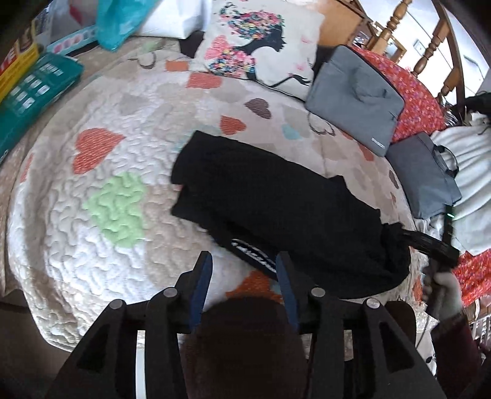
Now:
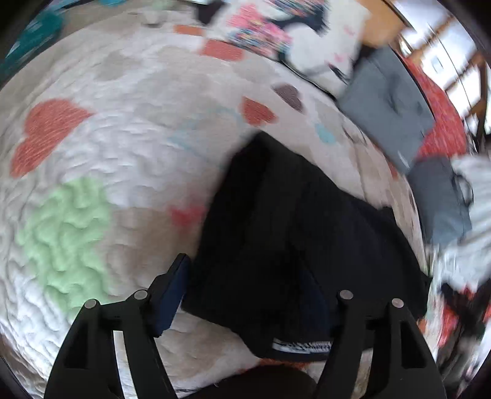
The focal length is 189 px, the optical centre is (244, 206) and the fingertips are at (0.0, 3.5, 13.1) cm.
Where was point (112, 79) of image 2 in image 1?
[131, 114]
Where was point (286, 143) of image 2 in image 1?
[252, 143]
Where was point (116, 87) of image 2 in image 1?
[135, 119]
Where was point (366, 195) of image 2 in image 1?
[327, 173]
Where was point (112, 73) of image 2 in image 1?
[130, 110]
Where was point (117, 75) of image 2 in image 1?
[133, 111]
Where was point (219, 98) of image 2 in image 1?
[204, 119]
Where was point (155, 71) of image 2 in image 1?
[158, 106]
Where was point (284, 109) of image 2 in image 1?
[254, 119]
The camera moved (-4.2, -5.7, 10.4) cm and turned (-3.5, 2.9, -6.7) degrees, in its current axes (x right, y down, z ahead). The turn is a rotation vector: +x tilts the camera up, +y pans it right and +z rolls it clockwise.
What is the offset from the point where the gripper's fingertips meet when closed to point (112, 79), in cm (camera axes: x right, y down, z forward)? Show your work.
Same point in image 1: (131, 114)
Lens distortion: too large to triangulate
Depth ≈ 14.1 cm
Right of the camera ≈ -15.3 cm
Down from the camera ≈ -14.6 cm
Offset = (right, down, depth) - fingertips = (-15.3, -14.6, 14.1) - (0.0, 3.5, 13.1) = (-15.3, -18.1, 1.0) cm
Is that point where the fingertips would close? no
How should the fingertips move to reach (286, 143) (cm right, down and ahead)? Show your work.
Same point in image 1: (252, 143)
Lens distortion: small
Without the rotation = (252, 143) rotated by (3.5, -2.9, 6.7) degrees = (251, 131)
Shift in x = 251 - 286 = -35 px
Pixels from centre = 251 - 244 = 7 px
Depth = (focal length × move right - pixels from centre × move ahead) / shift = (189 × (-4.2) - 7 × 10.4) / (-35) = (-793.8 - 72.8) / (-35) = -866.6 / (-35) = 24.8 cm
Right of the camera ≈ 5.8 cm
Down from the camera ≈ -8.7 cm
Offset = (right, down, depth) - fingertips = (5.8, -8.7, 24.8) - (0.0, 3.5, 13.1) = (5.8, -12.2, 11.7) cm
Is that point where the fingertips would close? no
